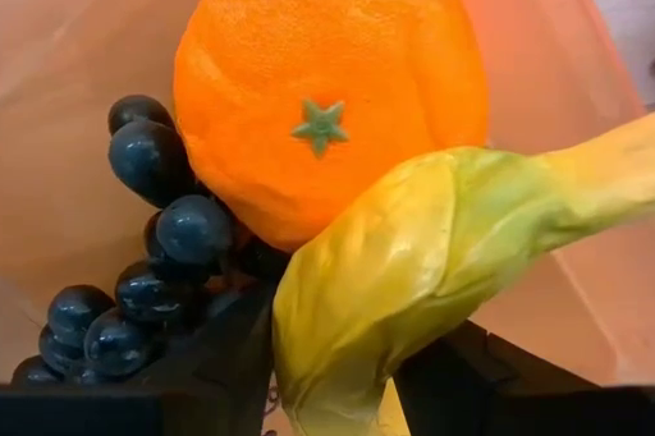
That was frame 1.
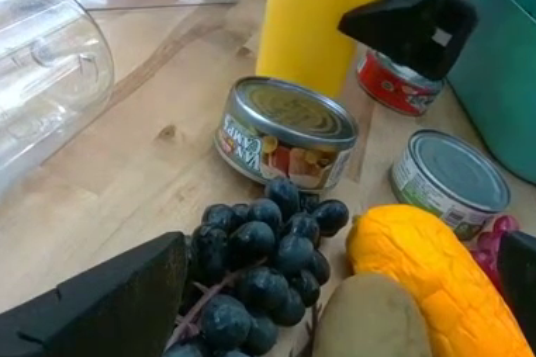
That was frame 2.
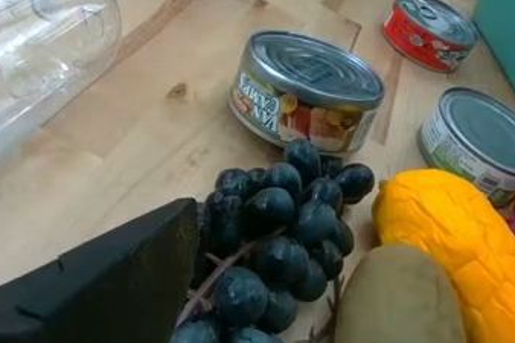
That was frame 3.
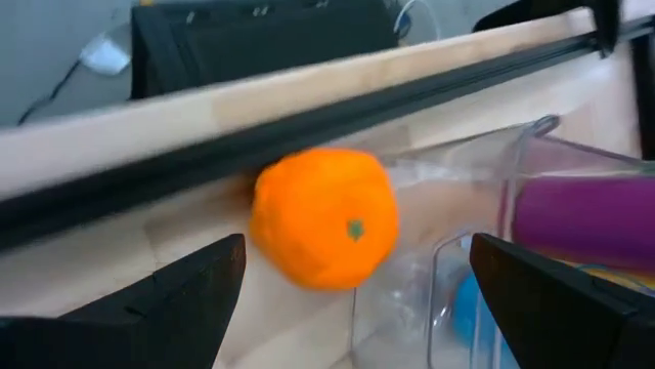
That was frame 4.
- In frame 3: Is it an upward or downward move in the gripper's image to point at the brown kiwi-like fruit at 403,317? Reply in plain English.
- To point straight at the brown kiwi-like fruit at 403,317, the robot's hand shifts in its camera picture down.
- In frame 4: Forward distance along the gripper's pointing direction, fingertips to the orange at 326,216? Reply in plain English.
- The fingertips would come level with the orange at 326,216 after a forward move of 1.2 inches.
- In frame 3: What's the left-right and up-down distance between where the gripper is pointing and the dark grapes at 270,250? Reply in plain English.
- For a straight-on approach to the dark grapes at 270,250, shift the end effector 1.2 inches left and 1.9 inches down.
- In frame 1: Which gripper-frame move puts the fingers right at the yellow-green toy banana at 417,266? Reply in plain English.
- Seen from the gripper's frame, the fingertips reach the yellow-green toy banana at 417,266 by moving 0.4 inches right, 1.1 inches up and 1.5 inches back.
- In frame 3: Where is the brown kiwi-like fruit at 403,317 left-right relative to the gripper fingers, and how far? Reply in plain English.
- The sideways correction needed to align the end effector with the brown kiwi-like fruit at 403,317 is 0.7 inches right.
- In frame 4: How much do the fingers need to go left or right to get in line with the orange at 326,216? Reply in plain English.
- Taken left-right from the claw, the orange at 326,216 is located 0.5 inches left.
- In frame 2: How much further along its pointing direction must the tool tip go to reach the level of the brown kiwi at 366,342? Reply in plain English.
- The approach-axis offset between the TCP and the brown kiwi at 366,342 is 1.8 inches.
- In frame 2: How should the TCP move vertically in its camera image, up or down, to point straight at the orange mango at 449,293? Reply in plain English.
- Pointing the TCP at the orange mango at 449,293 means moving it in the image down.
